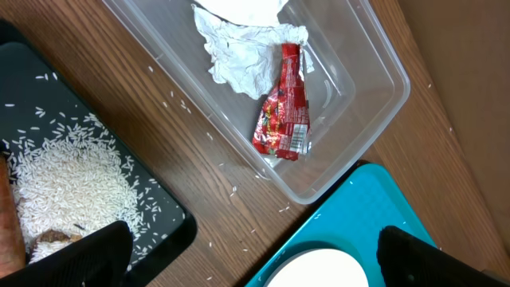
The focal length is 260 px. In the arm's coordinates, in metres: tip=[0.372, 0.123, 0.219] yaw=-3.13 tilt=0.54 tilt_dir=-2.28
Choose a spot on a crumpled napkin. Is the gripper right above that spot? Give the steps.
Crumpled napkin: pixel (238, 55)
Spot straight below the gripper: (184, 161)
Offset right in the image ≈ 0.058 m
Offset up in the image ≈ 0.123 m
Image right, in the arm's axes = (cos(yaw), sin(yaw)) = (cos(-3.13), sin(-3.13)) = (-1.000, -0.012)
Image up, in the arm's axes = (-sin(yaw), cos(yaw)) = (0.012, -1.000)
Move = offset right × image right + offset up × image up = 0.058 × (-1.000, -0.012) + 0.123 × (0.012, -1.000) = (-0.057, -0.124) m
Target = tip + move = (0.372, 0.123) + (-0.057, -0.124) = (0.315, -0.001) m
Length of the move = √((-0.057)² + (-0.124)²) = 0.136 m
Lined up (within 0.02 m)? 0.136 ≥ 0.02, so no
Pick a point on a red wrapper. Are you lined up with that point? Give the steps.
Red wrapper: pixel (284, 112)
Spot straight below the gripper: (184, 161)
Offset right in the image ≈ 0.113 m
Offset up in the image ≈ 0.060 m
Image right, in the arm's axes = (cos(yaw), sin(yaw)) = (cos(-3.13), sin(-3.13)) = (-1.000, -0.012)
Image up, in the arm's axes = (-sin(yaw), cos(yaw)) = (0.012, -1.000)
Move = offset right × image right + offset up × image up = 0.113 × (-1.000, -0.012) + 0.060 × (0.012, -1.000) = (-0.112, -0.061) m
Target = tip + move = (0.372, 0.123) + (-0.112, -0.061) = (0.260, 0.062) m
Length of the move = √((-0.112)² + (-0.061)²) = 0.128 m
Lined up (within 0.02 m)? 0.128 ≥ 0.02, so no
